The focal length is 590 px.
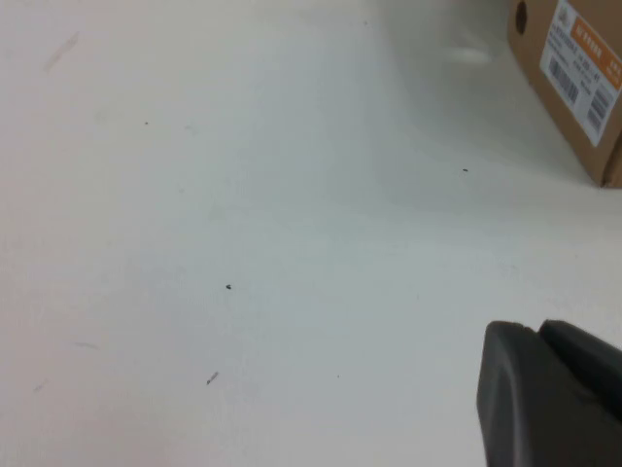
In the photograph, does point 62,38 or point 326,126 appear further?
point 62,38

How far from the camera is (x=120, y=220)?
31.3cm

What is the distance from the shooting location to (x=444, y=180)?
0.354 m

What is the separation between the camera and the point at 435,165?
0.365 metres

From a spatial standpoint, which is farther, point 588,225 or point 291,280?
point 588,225

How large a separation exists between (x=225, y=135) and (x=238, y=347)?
17.0 centimetres

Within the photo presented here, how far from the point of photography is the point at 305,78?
442 mm

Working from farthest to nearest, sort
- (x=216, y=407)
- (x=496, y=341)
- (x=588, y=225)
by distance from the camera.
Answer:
(x=588, y=225) → (x=216, y=407) → (x=496, y=341)

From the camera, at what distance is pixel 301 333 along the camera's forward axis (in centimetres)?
26.3

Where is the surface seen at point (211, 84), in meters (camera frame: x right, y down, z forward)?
(-0.069, -0.117, 0.427)

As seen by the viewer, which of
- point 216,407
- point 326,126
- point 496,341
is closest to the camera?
point 496,341

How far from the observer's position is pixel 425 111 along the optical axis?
0.413 metres

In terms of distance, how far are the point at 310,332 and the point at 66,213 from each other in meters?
0.150

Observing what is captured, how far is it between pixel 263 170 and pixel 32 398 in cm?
17.9

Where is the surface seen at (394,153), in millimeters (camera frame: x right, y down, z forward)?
(55, -59, 374)

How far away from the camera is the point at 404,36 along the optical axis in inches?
19.88

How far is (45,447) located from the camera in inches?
8.62

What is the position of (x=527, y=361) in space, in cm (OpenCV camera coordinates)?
(3.4, 1.8, 9.3)

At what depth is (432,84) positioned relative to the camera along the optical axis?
44.3 cm

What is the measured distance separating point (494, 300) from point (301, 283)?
0.304ft

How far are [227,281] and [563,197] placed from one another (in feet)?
0.664

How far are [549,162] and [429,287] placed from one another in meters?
0.144

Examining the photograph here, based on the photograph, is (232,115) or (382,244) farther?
(232,115)
